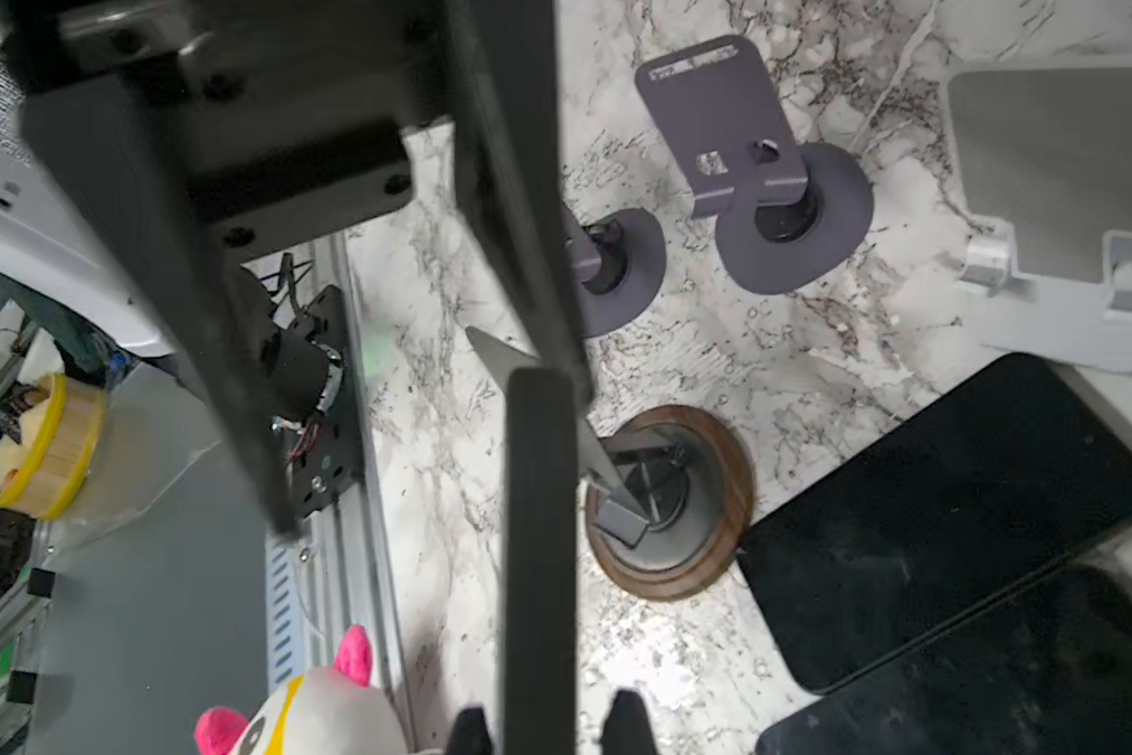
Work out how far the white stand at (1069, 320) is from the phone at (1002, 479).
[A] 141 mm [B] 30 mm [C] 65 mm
[C]
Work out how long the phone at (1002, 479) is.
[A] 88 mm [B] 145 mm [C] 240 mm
[B]
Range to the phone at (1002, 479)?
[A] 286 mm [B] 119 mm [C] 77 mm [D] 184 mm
[A]
